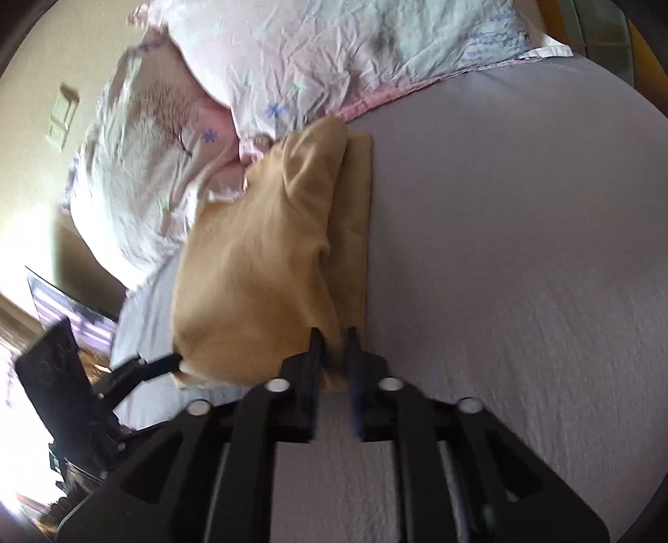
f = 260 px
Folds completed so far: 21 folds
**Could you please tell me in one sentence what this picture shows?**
It shows a robotic gripper held over a bed, with a piece of folded tan fabric lying in front of its jaws.

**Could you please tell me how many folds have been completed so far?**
21 folds

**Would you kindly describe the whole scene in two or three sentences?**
A black gripper reaches in from the bottom of the view over a bed with a plain grey cover. A folded tan cloth lies on the bed, with pale patterned pillows behind it. A light-coloured wall with a switch plate and a bright area are visible on the left.

**What's the range from the camera to the spot at (380, 393) (inches)? Number only.**
3.0

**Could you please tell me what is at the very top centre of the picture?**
It is a pillow in a pale, patterned pillowcase.

